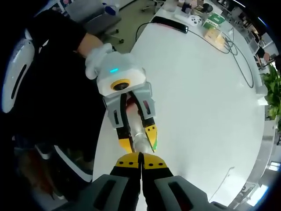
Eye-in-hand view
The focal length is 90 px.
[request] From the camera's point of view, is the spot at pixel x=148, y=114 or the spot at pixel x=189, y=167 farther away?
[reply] The spot at pixel x=189, y=167.
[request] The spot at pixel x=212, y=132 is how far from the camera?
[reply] 23.8 cm.
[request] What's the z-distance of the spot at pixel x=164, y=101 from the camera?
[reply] 23.8 cm.
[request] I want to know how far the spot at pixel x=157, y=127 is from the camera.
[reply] 23.1 cm.
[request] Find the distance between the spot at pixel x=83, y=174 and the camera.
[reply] 24.0 cm.
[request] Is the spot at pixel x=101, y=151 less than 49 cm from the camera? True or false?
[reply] True.
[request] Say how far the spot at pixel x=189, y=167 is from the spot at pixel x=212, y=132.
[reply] 13.4 cm.
